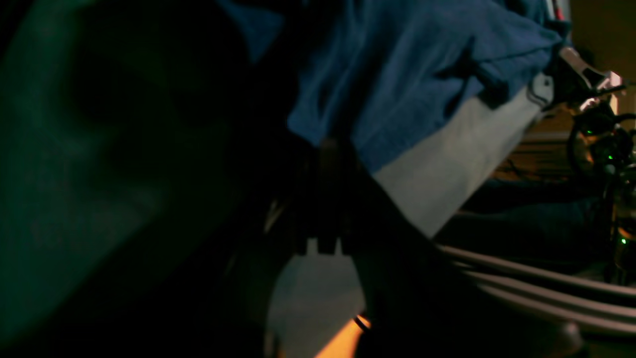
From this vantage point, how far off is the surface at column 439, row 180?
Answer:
Looks like 8.6 inches.
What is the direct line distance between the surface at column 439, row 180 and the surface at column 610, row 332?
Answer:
Straight line: 7.6 inches.
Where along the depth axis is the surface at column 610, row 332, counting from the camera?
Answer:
Approximately 8.6 inches.
